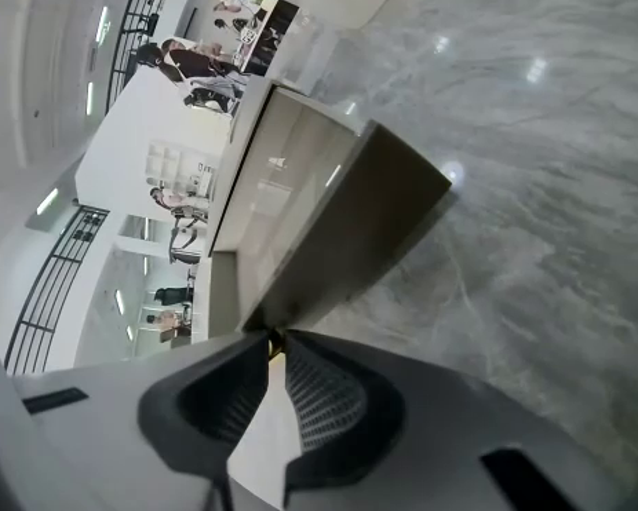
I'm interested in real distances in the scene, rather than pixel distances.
Based on this photo, what's the distance between the spot at <142, 332> and the spot at <186, 142>?
approx. 23.2 feet

Now determine: the spot at <156, 65> or the spot at <143, 227>, which is farther from the camera?
the spot at <143, 227>

What is the depth value of the spot at <130, 83>?
approx. 6.1 feet

